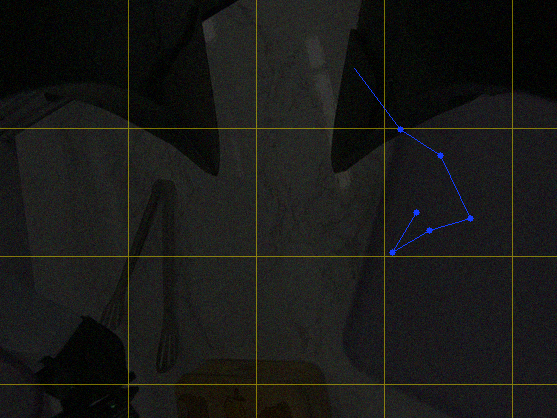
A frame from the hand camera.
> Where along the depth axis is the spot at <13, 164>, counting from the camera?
74.8 cm
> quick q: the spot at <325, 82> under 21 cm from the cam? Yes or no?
no
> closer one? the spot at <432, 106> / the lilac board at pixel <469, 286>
the spot at <432, 106>
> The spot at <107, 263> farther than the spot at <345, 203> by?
20.0 cm
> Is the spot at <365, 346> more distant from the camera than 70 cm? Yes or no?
no
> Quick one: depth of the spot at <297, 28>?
39.8 cm
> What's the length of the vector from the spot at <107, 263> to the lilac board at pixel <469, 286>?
53.3 cm
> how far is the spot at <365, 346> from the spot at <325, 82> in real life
29.3 cm
